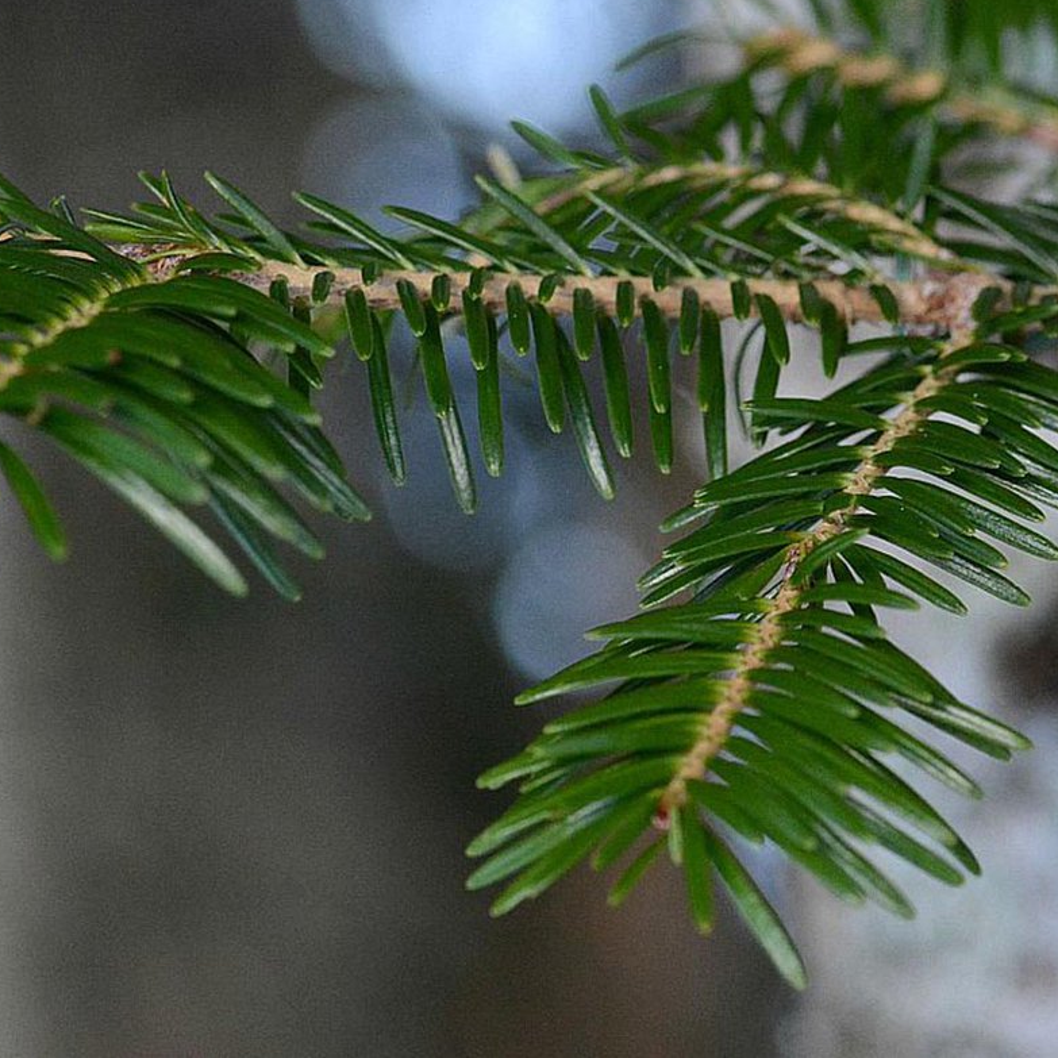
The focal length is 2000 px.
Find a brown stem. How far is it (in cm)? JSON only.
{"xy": [841, 295], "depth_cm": 25.2}
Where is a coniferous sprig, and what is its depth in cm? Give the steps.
Position in the image: (807, 643)
Endpoints: (500, 911), (1039, 318)
Span in the image = sqrt((1039 - 500)**2 + (911 - 318)**2) = 801 px
Physical span ~ 8.1 cm
Distance = focal length * physical span / span in the image = 2000 * 8.1 / 801 = 20.2 cm
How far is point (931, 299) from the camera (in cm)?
25.6
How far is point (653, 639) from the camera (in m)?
0.206
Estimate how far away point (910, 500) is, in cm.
21.5
